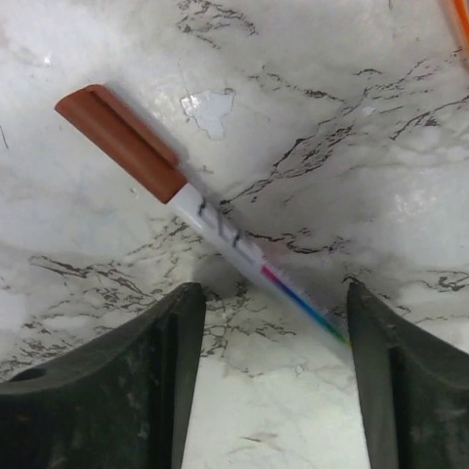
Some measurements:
* **true width of the brown marker cap seen at (99, 114):** 1.4 cm
* **approx. length of the brown marker cap seen at (99, 114):** 4.0 cm
* **the brown marker cap seen at (99, 114) range from camera:** 12.2 cm
